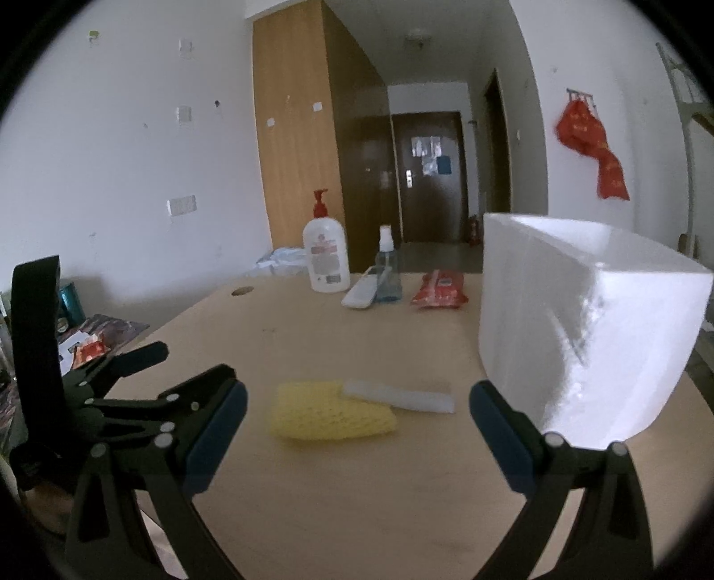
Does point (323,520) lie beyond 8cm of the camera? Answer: Yes
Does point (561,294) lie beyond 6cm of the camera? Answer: Yes
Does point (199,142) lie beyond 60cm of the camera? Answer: Yes
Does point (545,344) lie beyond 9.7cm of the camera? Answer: Yes
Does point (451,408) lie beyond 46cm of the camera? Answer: No
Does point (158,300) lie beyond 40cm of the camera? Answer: Yes
